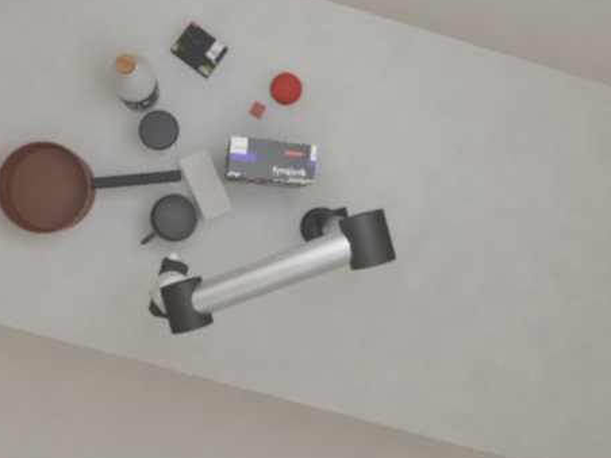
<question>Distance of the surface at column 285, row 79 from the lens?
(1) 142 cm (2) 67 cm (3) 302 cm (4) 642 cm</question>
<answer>1</answer>
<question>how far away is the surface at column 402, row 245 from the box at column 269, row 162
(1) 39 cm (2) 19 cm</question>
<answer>1</answer>
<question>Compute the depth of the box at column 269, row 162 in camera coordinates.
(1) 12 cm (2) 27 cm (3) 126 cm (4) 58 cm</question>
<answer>3</answer>
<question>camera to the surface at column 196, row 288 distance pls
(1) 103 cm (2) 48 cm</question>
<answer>1</answer>
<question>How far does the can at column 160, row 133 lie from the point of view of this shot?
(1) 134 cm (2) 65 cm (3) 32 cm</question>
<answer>1</answer>
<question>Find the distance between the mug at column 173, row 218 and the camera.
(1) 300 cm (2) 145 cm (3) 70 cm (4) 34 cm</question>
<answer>2</answer>
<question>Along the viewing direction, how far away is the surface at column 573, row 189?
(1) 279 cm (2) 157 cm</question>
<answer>2</answer>
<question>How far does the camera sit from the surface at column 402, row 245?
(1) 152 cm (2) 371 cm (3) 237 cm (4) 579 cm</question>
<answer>1</answer>
